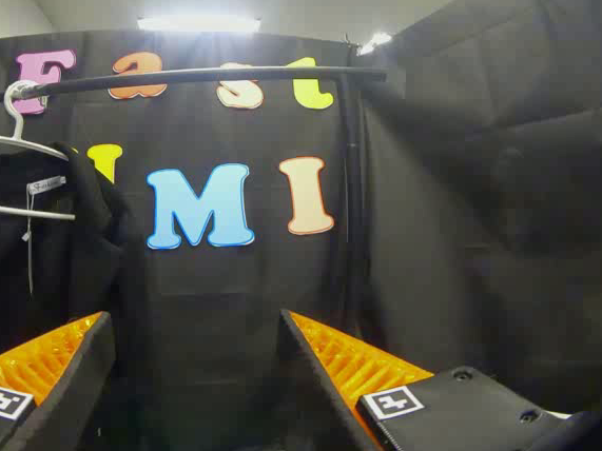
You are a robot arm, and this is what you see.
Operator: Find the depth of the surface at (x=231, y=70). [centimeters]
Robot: 34.3
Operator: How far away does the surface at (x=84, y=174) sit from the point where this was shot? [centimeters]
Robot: 36.4
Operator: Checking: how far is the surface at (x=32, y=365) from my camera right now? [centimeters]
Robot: 8.3
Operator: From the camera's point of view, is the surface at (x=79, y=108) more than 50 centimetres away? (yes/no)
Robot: Yes.
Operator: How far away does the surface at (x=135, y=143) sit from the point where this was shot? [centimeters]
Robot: 100.5
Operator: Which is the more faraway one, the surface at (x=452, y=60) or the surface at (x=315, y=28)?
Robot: surface at (x=315, y=28)
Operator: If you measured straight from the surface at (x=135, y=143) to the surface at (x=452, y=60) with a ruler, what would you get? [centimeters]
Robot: 108.5
